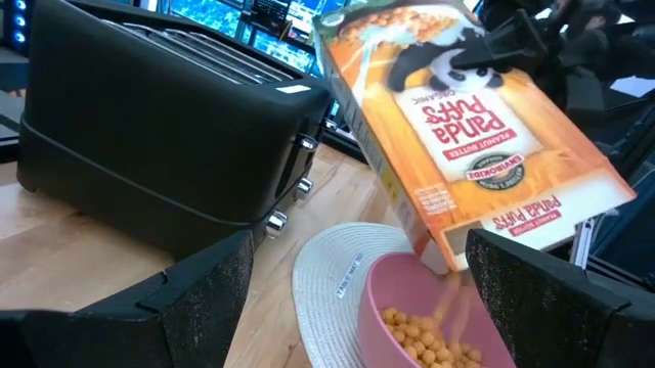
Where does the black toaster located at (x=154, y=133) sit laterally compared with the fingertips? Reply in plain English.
The lateral shift required before the jaws line up with the black toaster located at (x=154, y=133) is 14.2 centimetres to the left.
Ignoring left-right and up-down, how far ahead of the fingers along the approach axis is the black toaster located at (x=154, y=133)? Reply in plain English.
The black toaster located at (x=154, y=133) lies ahead of the gripper tips, along the gripper axis, by 14.7 centimetres.
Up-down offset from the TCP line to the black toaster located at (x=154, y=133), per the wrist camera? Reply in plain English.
To line the gripper up with the black toaster located at (x=154, y=133) in its own frame, it must move 0.9 centimetres up.
